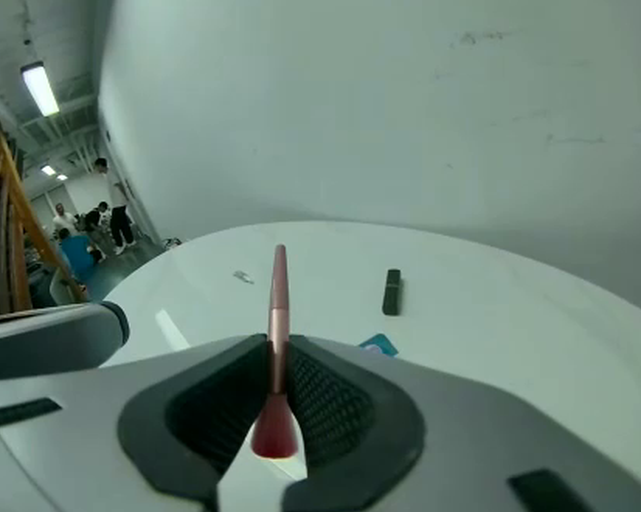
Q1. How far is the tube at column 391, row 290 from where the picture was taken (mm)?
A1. 329 mm

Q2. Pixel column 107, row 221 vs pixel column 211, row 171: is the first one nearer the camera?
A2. nope

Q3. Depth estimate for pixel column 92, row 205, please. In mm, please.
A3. 3006 mm

